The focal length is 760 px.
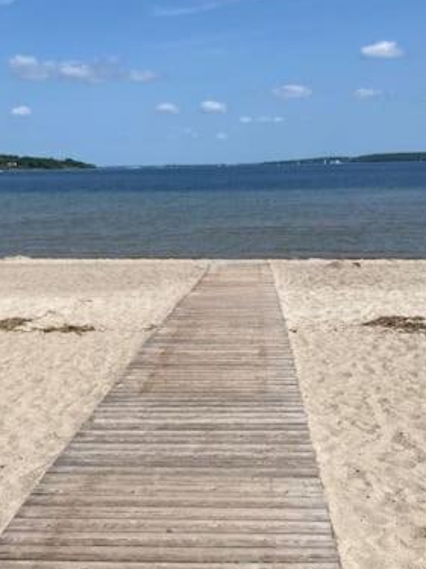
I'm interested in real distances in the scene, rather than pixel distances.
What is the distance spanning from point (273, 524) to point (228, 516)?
320mm

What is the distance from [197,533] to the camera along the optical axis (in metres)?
5.02

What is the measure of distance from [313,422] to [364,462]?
1136 mm

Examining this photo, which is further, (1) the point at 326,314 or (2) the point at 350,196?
(2) the point at 350,196

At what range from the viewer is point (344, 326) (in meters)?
13.1

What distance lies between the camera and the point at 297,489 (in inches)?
227

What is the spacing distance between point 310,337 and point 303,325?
985 mm

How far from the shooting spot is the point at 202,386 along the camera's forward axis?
28.2 ft

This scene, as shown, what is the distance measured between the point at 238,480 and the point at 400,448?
6.49 ft

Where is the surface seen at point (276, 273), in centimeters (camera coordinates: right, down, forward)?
(165, -27, 1976)

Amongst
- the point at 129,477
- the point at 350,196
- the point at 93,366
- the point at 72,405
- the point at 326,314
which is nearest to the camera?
the point at 129,477

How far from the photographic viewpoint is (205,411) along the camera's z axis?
7.64 m

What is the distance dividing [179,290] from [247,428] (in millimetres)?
10545

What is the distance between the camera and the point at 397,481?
20.9 ft

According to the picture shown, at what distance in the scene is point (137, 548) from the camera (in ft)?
15.8

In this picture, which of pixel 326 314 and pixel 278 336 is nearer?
pixel 278 336

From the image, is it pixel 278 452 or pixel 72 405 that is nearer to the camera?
pixel 278 452

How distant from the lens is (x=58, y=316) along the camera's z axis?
14724 mm

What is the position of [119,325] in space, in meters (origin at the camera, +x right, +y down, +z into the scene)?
(-1.68, 0.73, 13.48)

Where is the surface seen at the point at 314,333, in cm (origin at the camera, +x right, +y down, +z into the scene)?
(167, 80, 1255)

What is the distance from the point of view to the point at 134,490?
5716 millimetres

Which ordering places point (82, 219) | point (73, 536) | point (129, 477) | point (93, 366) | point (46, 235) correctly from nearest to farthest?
1. point (73, 536)
2. point (129, 477)
3. point (93, 366)
4. point (46, 235)
5. point (82, 219)

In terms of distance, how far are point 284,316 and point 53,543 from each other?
914 centimetres
